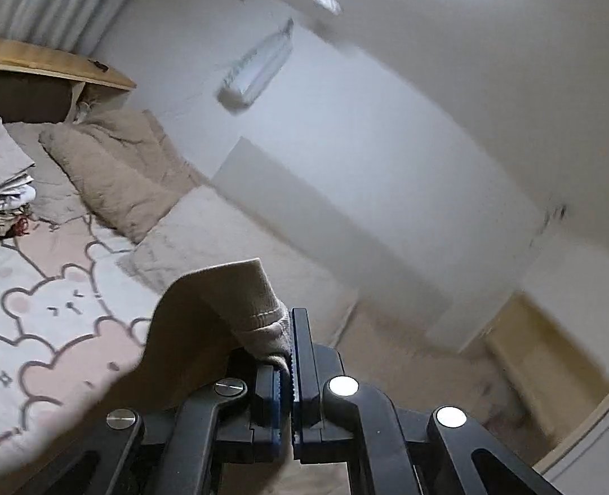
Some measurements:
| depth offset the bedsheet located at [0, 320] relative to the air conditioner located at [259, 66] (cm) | -69.8 |
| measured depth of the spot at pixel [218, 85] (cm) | 129.0 |
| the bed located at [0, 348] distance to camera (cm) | 44.0 |
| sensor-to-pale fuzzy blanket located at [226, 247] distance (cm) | 104.3 |
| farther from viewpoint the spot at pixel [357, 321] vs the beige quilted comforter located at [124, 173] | spot at pixel [357, 321] |
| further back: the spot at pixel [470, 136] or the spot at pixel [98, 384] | spot at pixel [470, 136] |
